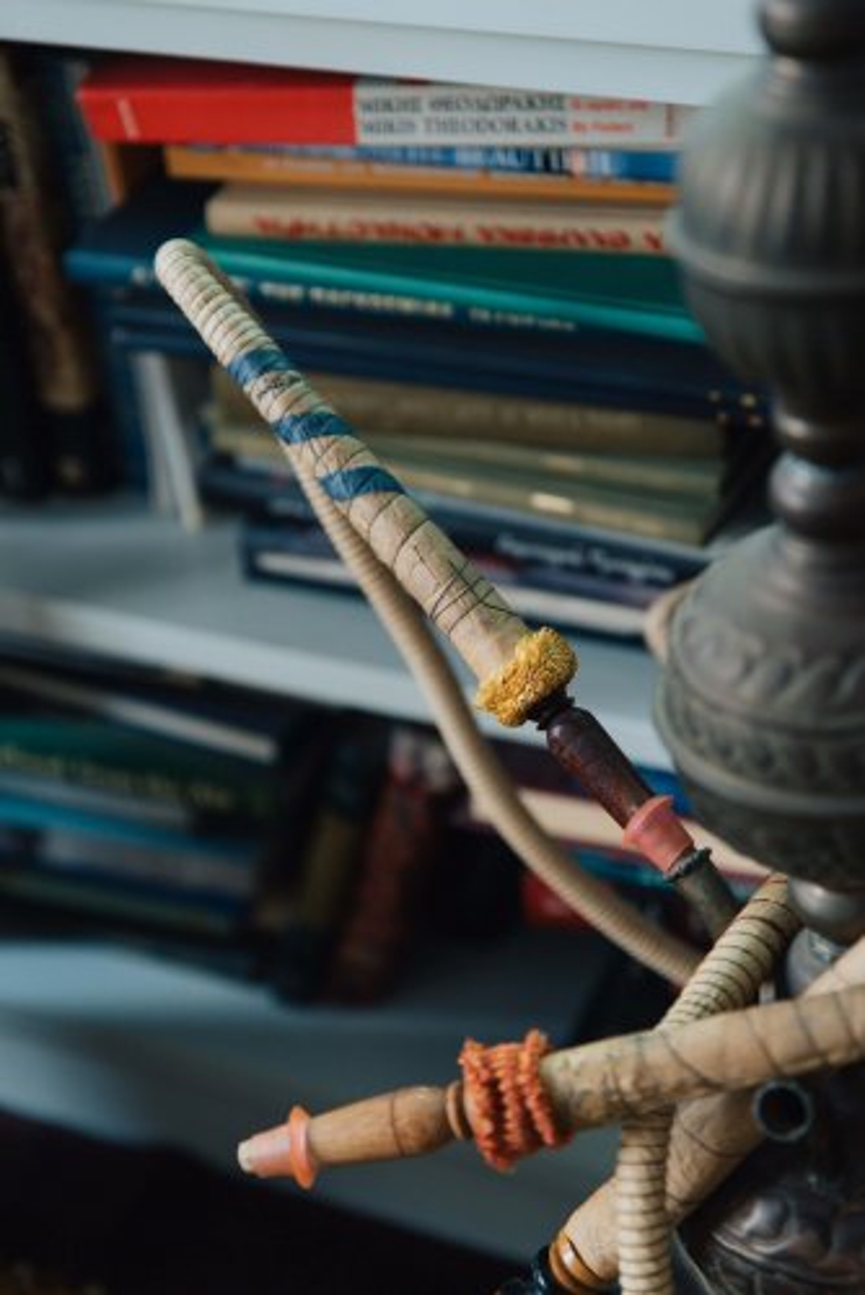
So how long's the red book at (x=348, y=112)? Measure in meters.
0.25
What's the biggest dimension of the blue book at (x=464, y=356)? Measure in meters.
0.28
How much does the orange book at (x=405, y=177) measure along its longest side? Measure in meters.
0.21
